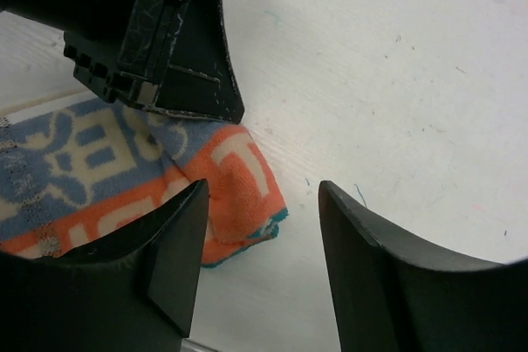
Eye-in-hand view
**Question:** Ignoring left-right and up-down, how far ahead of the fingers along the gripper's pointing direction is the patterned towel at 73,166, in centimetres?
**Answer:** 4 centimetres

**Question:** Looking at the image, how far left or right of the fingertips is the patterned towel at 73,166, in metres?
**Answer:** left by 0.11 metres

